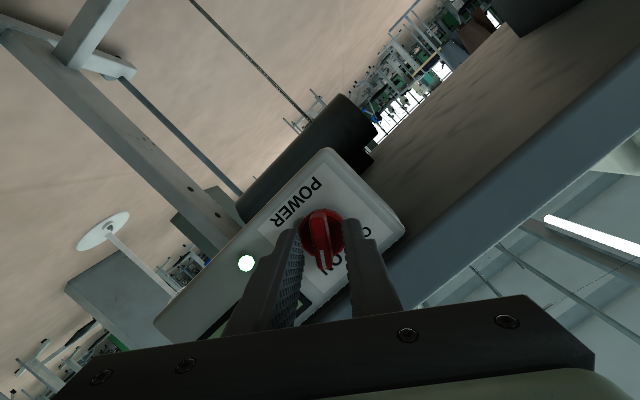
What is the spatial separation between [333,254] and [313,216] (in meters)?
0.034

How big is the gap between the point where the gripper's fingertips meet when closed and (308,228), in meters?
0.015

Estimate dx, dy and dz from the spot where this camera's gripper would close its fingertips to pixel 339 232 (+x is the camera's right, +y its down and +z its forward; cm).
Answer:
(1.1, -0.5, 0.8)

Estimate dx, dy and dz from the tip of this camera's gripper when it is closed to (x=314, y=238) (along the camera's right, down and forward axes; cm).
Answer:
(-0.5, -0.3, -0.8)

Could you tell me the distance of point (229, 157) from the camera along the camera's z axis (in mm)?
2729

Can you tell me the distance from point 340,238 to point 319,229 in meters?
0.025

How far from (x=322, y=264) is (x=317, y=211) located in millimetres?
35

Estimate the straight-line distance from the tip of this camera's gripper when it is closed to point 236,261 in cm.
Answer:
7.4

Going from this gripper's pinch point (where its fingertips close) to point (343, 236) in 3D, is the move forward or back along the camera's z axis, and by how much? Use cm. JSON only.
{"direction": "back", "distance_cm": 2.7}

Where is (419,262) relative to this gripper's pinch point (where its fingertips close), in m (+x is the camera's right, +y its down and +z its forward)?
(0.064, 0.015, 0.008)

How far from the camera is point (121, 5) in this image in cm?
60.0

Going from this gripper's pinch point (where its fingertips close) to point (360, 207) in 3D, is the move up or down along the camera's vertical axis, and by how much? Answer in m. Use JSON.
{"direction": "up", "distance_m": 0.021}

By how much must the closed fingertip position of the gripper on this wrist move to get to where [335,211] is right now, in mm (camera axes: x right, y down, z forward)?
(9, -18, 14)

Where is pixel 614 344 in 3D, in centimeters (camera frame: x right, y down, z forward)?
(286.6, 140.6, 283.3)

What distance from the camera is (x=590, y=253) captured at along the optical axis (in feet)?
5.682

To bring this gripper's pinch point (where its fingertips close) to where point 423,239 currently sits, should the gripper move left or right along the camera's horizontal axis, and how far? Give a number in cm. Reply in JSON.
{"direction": "right", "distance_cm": 6.6}

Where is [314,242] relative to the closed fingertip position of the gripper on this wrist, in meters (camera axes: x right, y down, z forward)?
(-0.005, 0.000, -0.007)

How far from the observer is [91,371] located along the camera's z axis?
0.071 metres

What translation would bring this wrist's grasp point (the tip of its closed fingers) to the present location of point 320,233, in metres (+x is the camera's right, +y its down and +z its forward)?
(-0.001, -0.006, -0.009)

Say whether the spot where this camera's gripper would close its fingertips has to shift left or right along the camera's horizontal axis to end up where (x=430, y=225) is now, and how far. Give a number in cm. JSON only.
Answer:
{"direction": "right", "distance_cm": 7.0}
